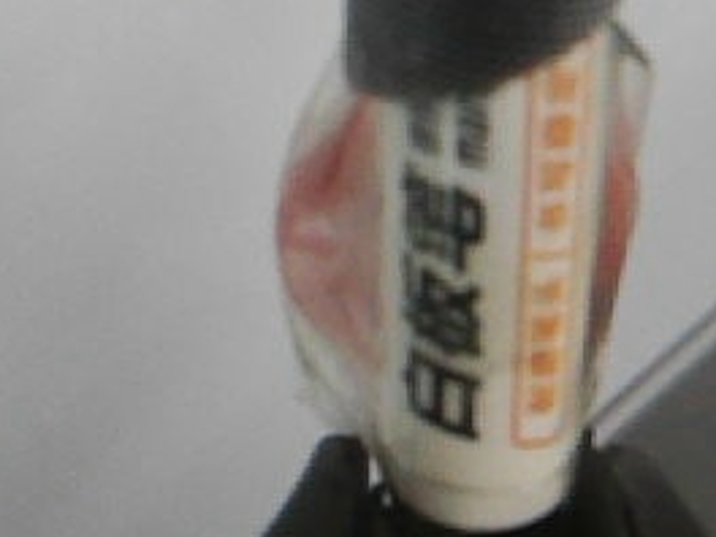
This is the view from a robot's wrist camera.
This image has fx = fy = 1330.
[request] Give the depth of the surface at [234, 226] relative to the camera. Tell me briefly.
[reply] From the viewpoint of this photo, the surface at [234, 226] is 10.4 inches away.
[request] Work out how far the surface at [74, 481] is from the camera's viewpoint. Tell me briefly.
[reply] The camera is separated from the surface at [74, 481] by 11.1 inches.
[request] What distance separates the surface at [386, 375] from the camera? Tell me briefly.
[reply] In camera coordinates, the surface at [386, 375] has a depth of 3.8 inches.
